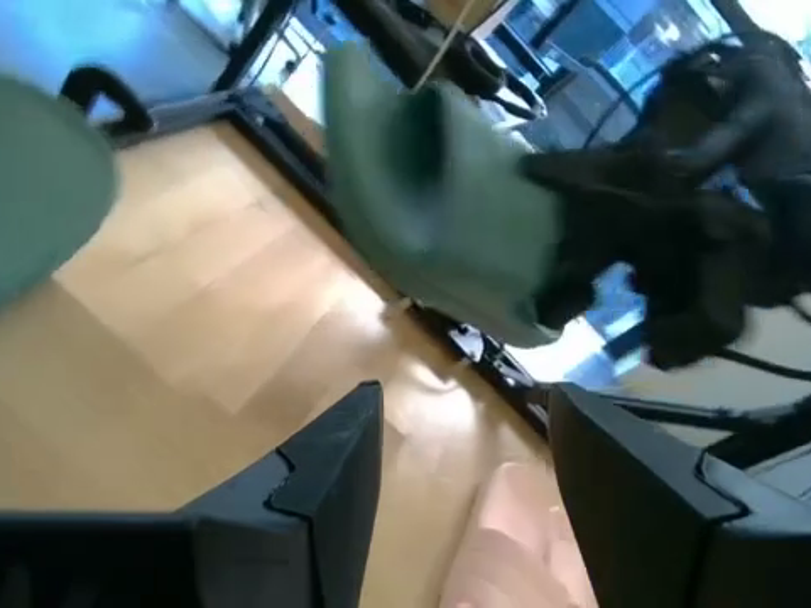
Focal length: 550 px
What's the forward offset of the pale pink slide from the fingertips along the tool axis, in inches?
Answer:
10.6 inches.
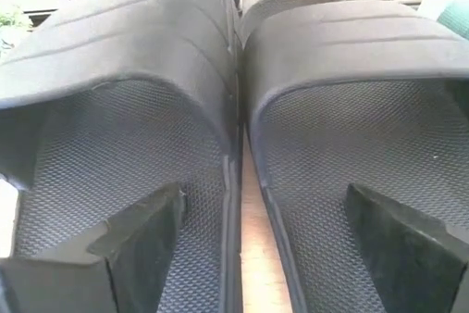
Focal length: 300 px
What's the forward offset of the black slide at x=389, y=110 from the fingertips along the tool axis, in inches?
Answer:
1.3 inches.
